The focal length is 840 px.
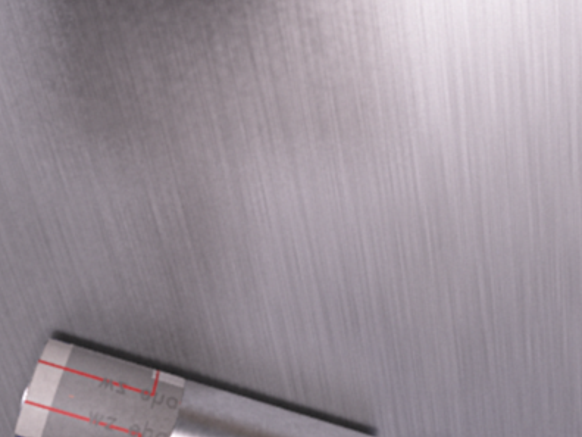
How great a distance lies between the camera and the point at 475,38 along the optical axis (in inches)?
5.21

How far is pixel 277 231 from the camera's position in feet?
0.48

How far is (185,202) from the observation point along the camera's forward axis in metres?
0.14

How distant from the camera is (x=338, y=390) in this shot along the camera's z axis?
158mm

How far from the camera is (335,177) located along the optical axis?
0.463 ft

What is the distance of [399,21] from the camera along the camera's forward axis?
13.1cm

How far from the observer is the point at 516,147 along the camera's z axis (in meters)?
0.14
